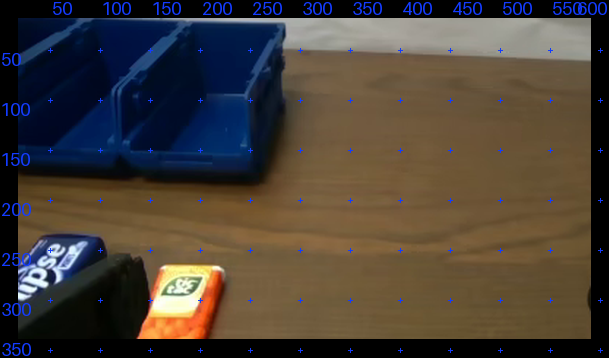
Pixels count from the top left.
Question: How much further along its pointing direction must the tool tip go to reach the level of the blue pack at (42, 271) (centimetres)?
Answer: Roughly 11.7 cm.

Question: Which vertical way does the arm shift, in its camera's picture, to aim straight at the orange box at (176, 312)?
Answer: Shift down, then it points at the orange box at (176, 312).

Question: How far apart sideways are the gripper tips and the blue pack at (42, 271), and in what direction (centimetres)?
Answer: 19.0 cm to the left.

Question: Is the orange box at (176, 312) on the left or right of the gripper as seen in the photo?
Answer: That's left.

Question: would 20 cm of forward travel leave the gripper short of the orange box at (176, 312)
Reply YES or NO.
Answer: NO.

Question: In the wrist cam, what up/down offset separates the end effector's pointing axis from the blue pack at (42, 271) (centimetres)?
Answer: Shift 13.2 cm down to line up.

